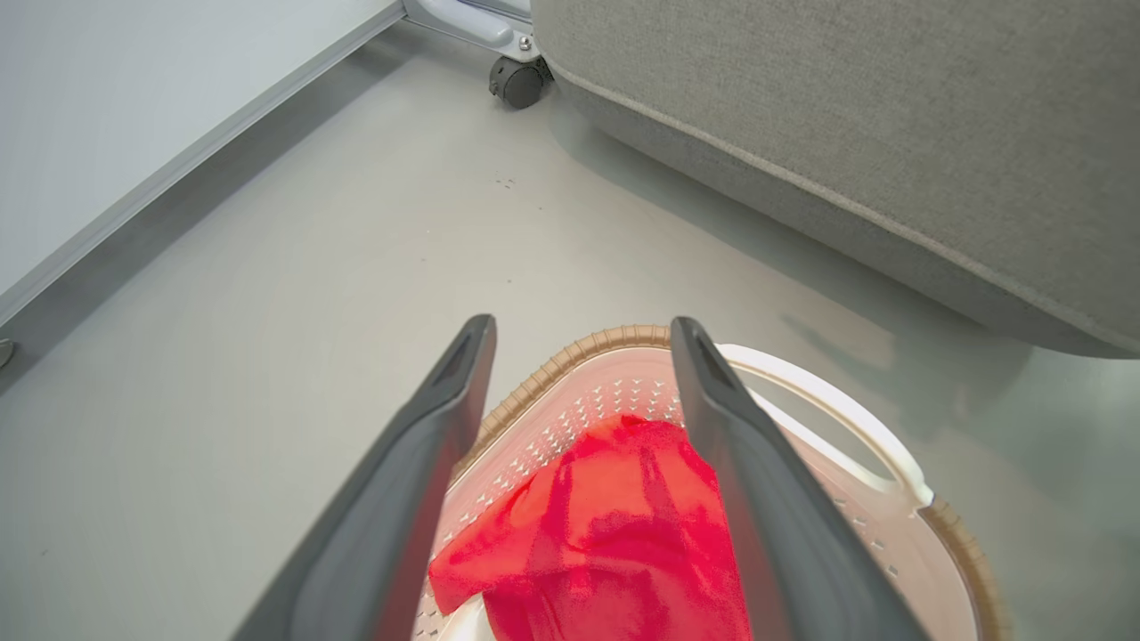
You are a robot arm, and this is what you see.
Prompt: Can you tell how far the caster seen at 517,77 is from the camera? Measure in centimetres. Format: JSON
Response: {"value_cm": 50.3}

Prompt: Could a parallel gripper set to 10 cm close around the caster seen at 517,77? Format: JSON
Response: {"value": true}

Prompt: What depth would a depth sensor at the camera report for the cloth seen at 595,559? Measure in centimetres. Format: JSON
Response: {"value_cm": 22.5}

